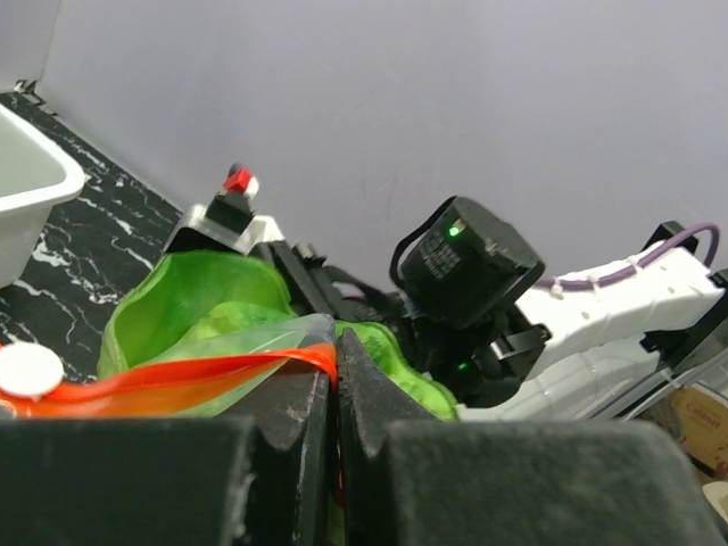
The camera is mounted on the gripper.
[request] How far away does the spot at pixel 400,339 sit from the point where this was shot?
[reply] 27.2 centimeters.
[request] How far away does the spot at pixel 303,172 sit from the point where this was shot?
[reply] 73.1 centimeters.
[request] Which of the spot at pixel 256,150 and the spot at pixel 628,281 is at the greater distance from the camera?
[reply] The spot at pixel 256,150.
